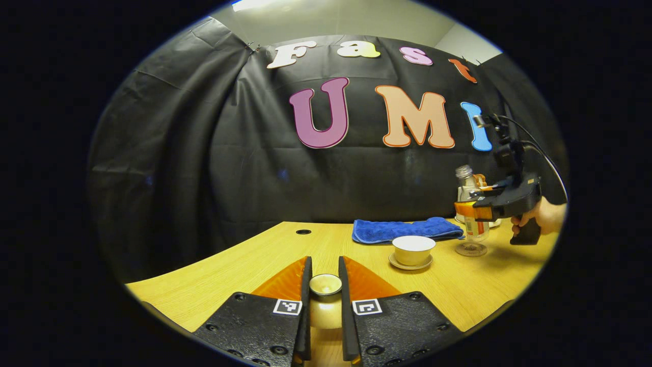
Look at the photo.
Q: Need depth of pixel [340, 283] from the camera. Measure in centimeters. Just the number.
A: 9.9
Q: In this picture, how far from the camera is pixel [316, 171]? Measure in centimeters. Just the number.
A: 64.8
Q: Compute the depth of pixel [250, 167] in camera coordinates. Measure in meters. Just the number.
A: 0.630
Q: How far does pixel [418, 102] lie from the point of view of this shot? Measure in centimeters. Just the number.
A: 52.7
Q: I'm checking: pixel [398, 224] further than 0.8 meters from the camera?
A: no
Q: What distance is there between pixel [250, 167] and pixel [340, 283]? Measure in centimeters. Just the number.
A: 64.9
